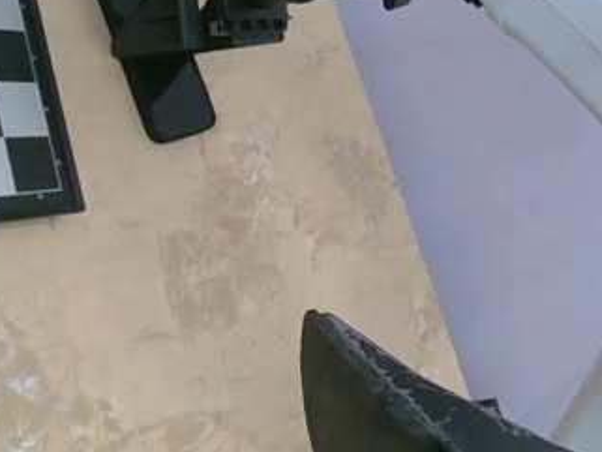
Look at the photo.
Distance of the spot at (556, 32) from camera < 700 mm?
yep
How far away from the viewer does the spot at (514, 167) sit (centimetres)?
86.2
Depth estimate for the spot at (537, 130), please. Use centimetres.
84.3
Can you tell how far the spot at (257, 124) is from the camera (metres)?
0.718
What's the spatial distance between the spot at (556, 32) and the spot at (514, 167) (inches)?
16.3
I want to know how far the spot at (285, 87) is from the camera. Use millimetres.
772
